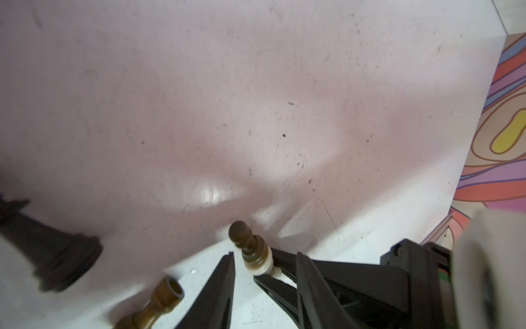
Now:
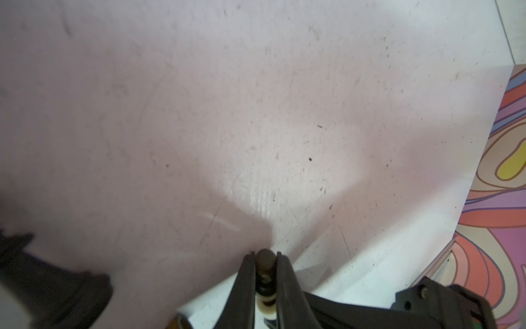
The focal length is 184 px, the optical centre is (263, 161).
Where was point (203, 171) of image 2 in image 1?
[177, 147]
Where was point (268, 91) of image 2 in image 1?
[233, 71]
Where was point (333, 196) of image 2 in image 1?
[311, 171]
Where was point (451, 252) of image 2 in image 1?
[448, 228]
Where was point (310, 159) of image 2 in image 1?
[284, 135]
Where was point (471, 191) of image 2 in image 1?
[465, 166]
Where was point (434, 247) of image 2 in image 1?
[427, 223]
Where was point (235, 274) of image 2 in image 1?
[219, 242]
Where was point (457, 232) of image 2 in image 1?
[453, 208]
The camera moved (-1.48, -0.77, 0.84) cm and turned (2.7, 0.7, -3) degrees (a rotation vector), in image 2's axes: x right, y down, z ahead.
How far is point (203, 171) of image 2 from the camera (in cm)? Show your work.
Same point in image 1: (177, 147)
Lens distortion: small
Without the rotation = (177, 147) rotated by (-2.7, -0.7, 3) degrees = (175, 151)
Shift in x = 175 - 203 = -28 px
Pixels from centre = 175 - 263 = -88 px
Depth = (focal length · move right - pixels from centre · move ahead) / shift = (184 · (-1.48) - (-88) · 0.84) / (-28) = (-272.32 - (-73.92)) / (-28) = -198.4 / (-28) = 7.1 cm
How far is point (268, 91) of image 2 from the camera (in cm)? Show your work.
Same point in image 1: (233, 71)
Lens distortion: small, but non-square pixels can throw off triangulation
Depth by eye ≈ 7.8 cm
